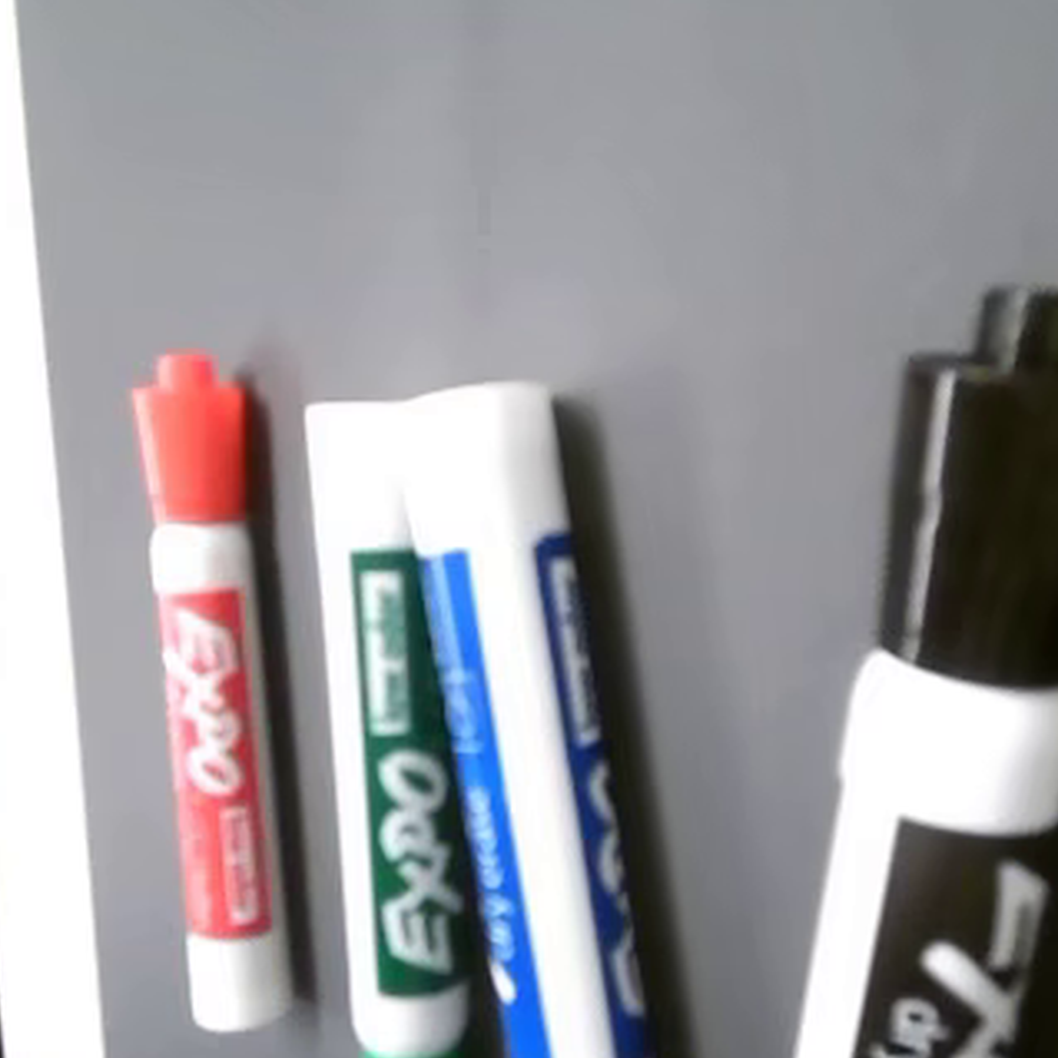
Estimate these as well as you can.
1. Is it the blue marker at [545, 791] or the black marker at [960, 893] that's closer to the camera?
The black marker is closer.
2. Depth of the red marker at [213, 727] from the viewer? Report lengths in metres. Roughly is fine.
Depth: 0.21 metres.
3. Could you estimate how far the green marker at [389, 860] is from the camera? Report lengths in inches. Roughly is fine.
Approximately 6 inches.
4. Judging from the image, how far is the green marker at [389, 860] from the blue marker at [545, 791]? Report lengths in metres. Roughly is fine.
That's roughly 0.04 metres.
